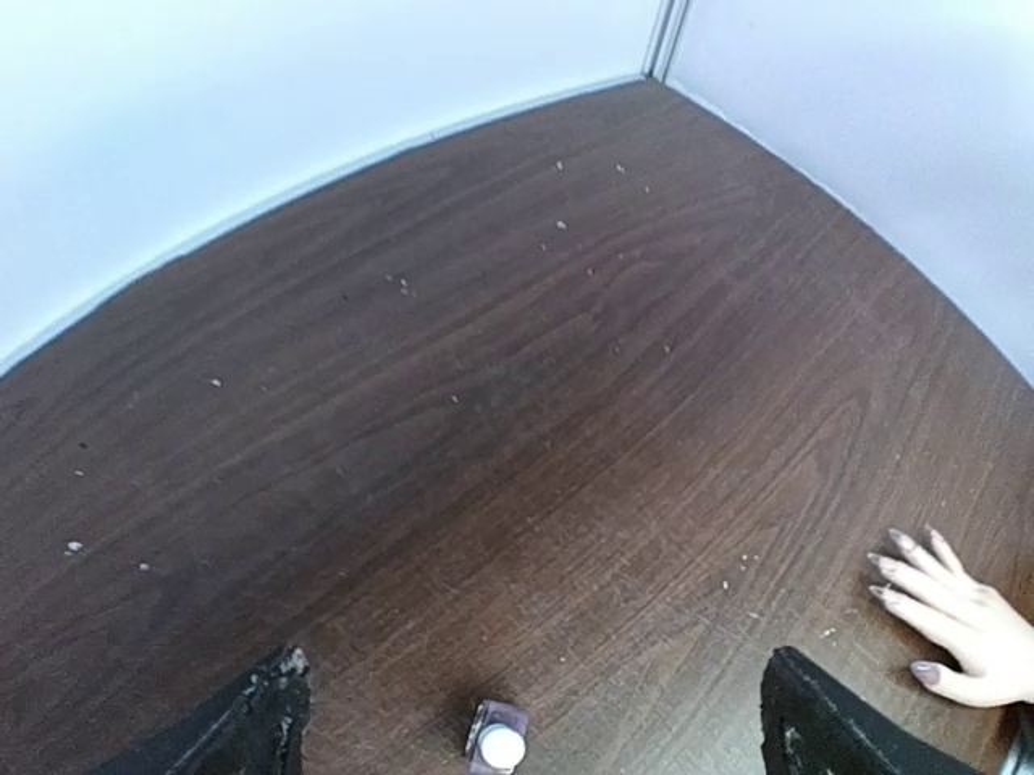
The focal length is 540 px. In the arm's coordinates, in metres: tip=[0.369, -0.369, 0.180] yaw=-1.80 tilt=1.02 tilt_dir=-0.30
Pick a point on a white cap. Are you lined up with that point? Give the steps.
White cap: at (501, 746)
Where the gripper would land if lowered straight down: (496, 707)
Offset right in the picture ≈ 0.001 m
Offset up in the picture ≈ -0.016 m
Picture right, in the arm's axes = (cos(yaw), sin(yaw)) = (cos(-1.80), sin(-1.80)) = (-0.227, -0.974)
Picture up, in the arm's axes = (-sin(yaw), cos(yaw)) = (0.974, -0.227)
Move = offset right × picture right + offset up × picture up = 0.001 × (-0.227, -0.974) + (-0.016) × (0.974, -0.227) = (-0.016, 0.003) m
Goal = tip + move = (0.369, -0.369) + (-0.016, 0.003) = (0.353, -0.366) m
Length of the move = √((-0.016)² + 0.003²) = 0.016 m
Lined up (within 0.02 m)? 0.016 < 0.02, so yes
